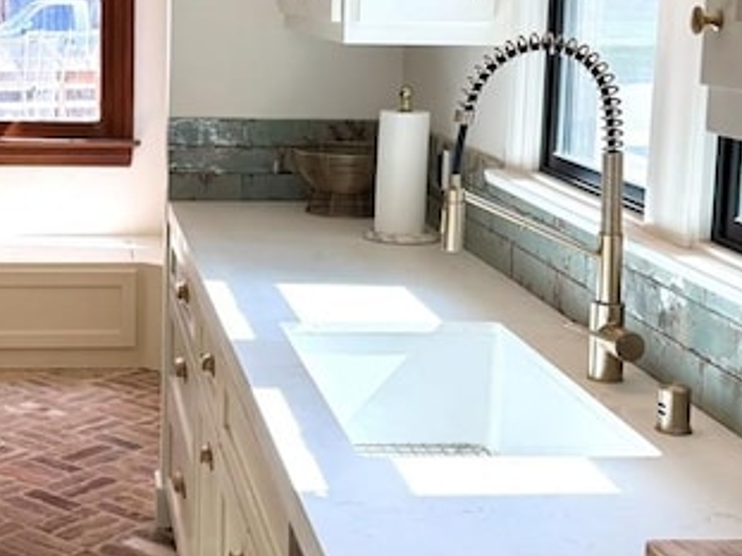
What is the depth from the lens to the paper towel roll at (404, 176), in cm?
335.0
